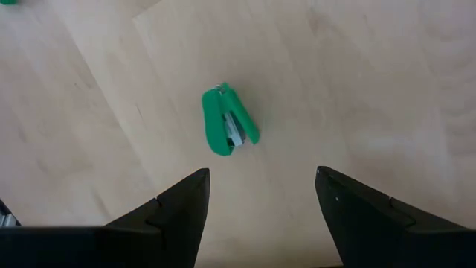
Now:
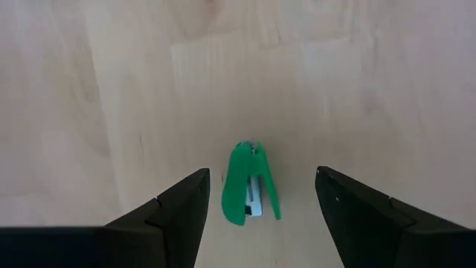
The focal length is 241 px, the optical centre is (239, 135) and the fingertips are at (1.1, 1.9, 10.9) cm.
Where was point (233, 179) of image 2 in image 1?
[211, 120]
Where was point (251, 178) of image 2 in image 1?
[225, 115]
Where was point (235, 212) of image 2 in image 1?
[220, 146]
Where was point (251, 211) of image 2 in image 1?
[233, 142]
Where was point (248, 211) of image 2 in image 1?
[231, 142]
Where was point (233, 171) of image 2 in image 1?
[208, 114]
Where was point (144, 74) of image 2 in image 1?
[121, 50]
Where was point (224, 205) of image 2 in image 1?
[209, 141]
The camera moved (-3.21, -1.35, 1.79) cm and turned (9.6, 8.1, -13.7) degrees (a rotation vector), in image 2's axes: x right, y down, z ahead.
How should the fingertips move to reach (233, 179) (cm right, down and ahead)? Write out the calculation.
In image 1: (211, 120)
Lens distortion: small
With the camera's turn undone = (211, 120) rotated by (-9.6, -8.1, 13.7) degrees = (175, 150)
Shift in x = 175 - 233 = -58 px
Pixels from centre = 175 - 239 = -64 px
Depth = (focal length × move right - pixels from centre × move ahead) / shift = (241 × (-3.21) - (-64) × 1.79) / (-58) = (-773.61 - (-114.56)) / (-58) = -659.05 / (-58) = 11.4 cm
Right of the camera = (x - centre x) × depth / focal length = (233 - 239) × 11.4 / 241 = -0.3 cm
Down from the camera = (y - centre y) × depth / focal length = (179 - 135) × 11.4 / 241 = 2.1 cm
From the fingertips = (right, down, depth) - fingertips = (-0.3, 2.1, 11.4) - (1.1, 1.9, 10.9) = (-1.4, 0.2, 0.5) cm
Between the fingers? yes
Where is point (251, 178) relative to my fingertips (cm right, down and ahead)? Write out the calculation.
In image 1: (225, 115)
Lens distortion: small
With the camera's turn undone = (225, 115) rotated by (-9.6, -8.1, 13.7) degrees = (191, 148)
Shift in x = 191 - 251 = -60 px
Pixels from centre = 191 - 239 = -48 px
Depth = (focal length × move right - pixels from centre × move ahead) / shift = (241 × (-3.21) - (-48) × 1.79) / (-60) = (-773.61 - (-85.92)) / (-60) = -687.69 / (-60) = 11.5 cm
Right of the camera = (x - centre x) × depth / focal length = (251 - 239) × 11.5 / 241 = 0.6 cm
Down from the camera = (y - centre y) × depth / focal length = (178 - 135) × 11.5 / 241 = 2.1 cm
From the fingertips = (right, down, depth) - fingertips = (0.6, 2.1, 11.5) - (1.1, 1.9, 10.9) = (-0.5, 0.2, 0.6) cm
Between the fingers? yes
